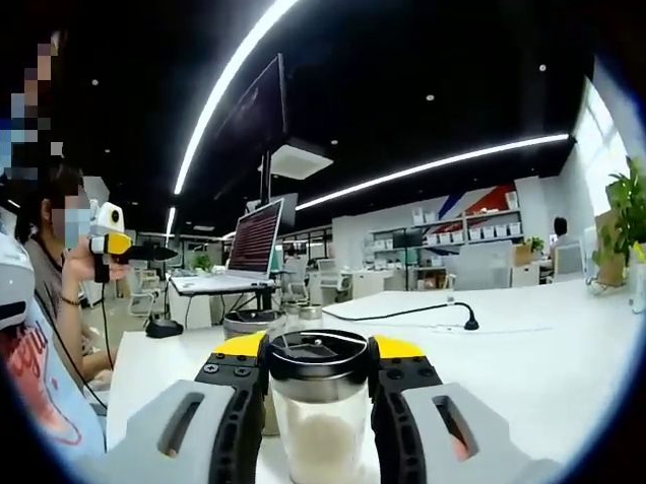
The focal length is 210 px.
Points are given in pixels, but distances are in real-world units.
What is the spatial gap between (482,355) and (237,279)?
0.665 m

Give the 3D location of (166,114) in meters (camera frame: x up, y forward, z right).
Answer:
(1.603, 1.774, -1.954)

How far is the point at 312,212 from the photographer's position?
5.588 meters

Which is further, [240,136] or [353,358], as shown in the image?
[240,136]

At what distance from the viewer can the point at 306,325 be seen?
36.7cm

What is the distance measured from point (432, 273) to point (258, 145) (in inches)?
200.77

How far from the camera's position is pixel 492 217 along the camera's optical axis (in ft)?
11.943

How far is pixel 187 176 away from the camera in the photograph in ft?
11.022

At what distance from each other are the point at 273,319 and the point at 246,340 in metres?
0.068

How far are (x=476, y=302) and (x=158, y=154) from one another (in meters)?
4.116

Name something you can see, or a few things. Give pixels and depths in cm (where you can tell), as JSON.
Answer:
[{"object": "white counter", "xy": [545, 342]}, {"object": "seasoning bottle", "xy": [319, 409], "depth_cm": 8.4}]

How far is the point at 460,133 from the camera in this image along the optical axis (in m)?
2.572

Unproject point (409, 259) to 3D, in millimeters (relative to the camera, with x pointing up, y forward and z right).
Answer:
(-350, 4086, 1757)

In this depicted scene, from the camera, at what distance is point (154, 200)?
396.0 centimetres

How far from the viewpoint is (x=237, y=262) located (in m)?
0.751

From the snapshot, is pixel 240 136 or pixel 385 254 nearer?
pixel 240 136

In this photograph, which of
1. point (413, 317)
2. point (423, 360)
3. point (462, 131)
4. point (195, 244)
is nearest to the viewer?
point (423, 360)

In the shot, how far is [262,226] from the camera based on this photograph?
0.671 m
